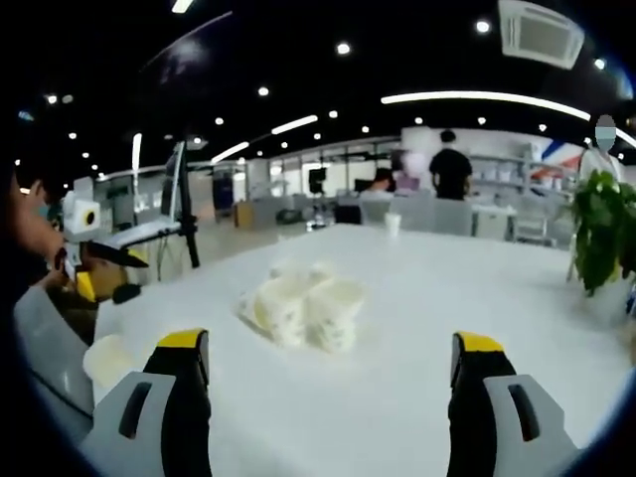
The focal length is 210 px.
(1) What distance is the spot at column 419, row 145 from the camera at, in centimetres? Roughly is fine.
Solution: 418 centimetres
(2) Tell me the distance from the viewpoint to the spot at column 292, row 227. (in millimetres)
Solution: 5147 millimetres
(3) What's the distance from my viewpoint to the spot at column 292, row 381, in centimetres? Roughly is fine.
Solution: 21 centimetres
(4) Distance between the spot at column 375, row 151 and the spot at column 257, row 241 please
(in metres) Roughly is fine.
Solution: 3.71 metres
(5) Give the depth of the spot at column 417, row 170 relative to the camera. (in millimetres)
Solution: 2808 millimetres
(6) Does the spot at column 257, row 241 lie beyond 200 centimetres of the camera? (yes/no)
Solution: yes
